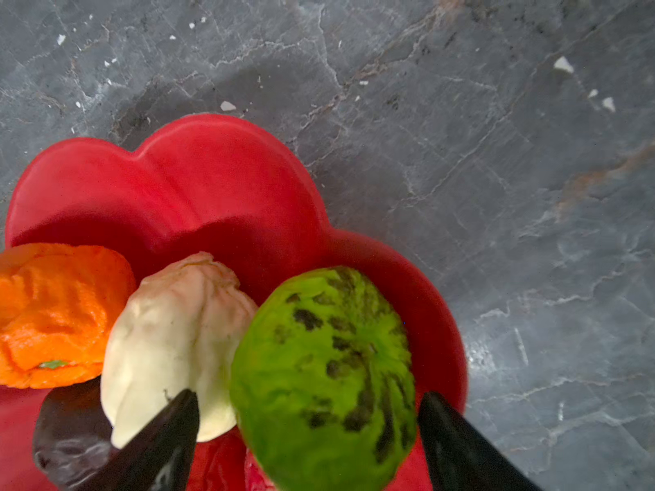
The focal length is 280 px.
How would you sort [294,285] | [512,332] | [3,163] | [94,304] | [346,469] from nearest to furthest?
[346,469]
[294,285]
[94,304]
[512,332]
[3,163]

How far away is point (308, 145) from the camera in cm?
14.9

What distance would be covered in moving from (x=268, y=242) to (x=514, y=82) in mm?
134

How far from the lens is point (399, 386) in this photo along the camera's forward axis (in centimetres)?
8.4

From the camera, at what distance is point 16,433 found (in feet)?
0.486

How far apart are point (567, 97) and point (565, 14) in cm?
3.3

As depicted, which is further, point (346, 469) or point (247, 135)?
point (247, 135)

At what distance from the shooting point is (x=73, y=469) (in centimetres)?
12.3

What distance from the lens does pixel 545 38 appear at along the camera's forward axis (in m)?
0.128

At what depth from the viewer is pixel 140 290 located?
0.116 m

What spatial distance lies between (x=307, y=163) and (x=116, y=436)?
140 mm

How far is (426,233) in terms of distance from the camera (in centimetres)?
14.4

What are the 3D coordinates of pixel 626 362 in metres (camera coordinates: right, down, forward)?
(0.138, 0.051, 0.137)

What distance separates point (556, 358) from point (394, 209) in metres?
0.103

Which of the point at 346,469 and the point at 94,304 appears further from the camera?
the point at 94,304

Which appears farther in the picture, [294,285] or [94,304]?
[94,304]

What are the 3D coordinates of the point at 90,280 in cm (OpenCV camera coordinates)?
(-11.1, 1.5, 12.2)

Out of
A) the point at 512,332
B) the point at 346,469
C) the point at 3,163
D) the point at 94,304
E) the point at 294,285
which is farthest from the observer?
the point at 3,163

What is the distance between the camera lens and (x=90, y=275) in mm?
123

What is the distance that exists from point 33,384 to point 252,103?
0.562ft

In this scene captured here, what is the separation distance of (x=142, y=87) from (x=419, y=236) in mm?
181

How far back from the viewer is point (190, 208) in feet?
0.442

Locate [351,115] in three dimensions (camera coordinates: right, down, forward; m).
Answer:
(0.012, -0.063, 0.144)
